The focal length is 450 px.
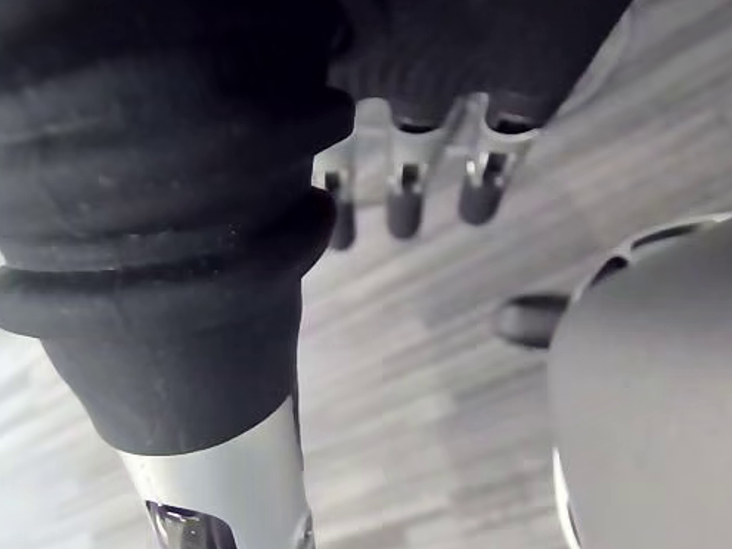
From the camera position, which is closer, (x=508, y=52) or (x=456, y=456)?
(x=508, y=52)

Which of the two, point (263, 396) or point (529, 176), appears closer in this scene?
point (263, 396)

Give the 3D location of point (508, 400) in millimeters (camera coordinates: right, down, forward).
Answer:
(177, 155, 540)

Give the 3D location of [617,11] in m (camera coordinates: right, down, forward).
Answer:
(0.039, -0.041, 0.069)

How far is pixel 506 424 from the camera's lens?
1.765ft

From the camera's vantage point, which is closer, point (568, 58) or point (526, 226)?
point (568, 58)

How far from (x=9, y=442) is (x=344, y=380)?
735 mm

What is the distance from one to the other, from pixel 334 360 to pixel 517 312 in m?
0.26

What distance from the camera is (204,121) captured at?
0.05 m

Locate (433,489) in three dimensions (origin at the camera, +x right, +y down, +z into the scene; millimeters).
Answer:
(87, 275, 560)

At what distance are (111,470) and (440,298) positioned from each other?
641 millimetres

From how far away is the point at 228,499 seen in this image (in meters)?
0.07

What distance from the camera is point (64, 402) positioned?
0.82 meters

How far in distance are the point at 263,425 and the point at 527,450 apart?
54.1 cm

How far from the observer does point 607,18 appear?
7.1 centimetres

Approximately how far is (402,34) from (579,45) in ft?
0.10

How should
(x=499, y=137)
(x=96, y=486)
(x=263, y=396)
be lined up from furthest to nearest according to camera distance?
(x=96, y=486), (x=499, y=137), (x=263, y=396)

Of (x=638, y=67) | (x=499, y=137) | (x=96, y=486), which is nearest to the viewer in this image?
(x=499, y=137)

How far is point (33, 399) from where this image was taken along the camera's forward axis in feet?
2.81

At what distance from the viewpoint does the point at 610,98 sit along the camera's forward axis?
21.60 inches

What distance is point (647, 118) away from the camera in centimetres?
52.9

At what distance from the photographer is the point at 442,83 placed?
0.08 m
